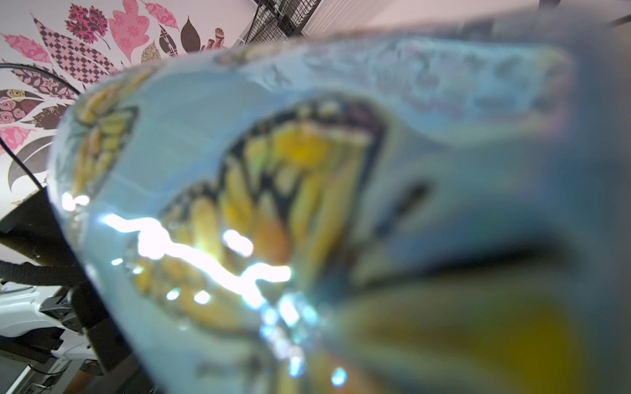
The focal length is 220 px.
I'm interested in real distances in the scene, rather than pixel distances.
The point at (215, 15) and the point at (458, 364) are 34 inches apart.
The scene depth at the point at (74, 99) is 23 inches.
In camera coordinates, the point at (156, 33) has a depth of 25 inches.
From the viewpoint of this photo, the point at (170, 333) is 3 inches away.
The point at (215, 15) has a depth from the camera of 26 inches.
